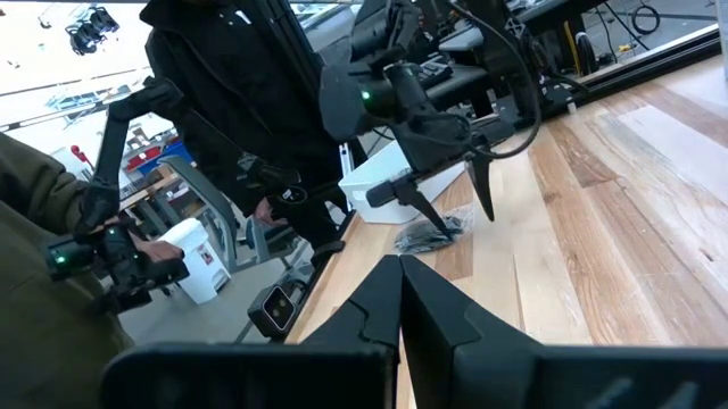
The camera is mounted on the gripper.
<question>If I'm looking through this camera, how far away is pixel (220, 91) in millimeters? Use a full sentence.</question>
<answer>The camera sees pixel (220, 91) at a depth of 1197 mm.</answer>
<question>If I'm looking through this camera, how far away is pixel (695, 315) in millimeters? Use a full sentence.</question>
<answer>The camera sees pixel (695, 315) at a depth of 241 mm.</answer>
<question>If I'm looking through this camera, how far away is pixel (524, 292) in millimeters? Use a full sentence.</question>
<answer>The camera sees pixel (524, 292) at a depth of 329 mm.</answer>
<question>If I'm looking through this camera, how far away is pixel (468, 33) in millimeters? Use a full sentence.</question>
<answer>The camera sees pixel (468, 33) at a depth of 1374 mm.</answer>
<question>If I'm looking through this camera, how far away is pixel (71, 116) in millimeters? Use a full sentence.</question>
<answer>The camera sees pixel (71, 116) at a depth of 3564 mm.</answer>
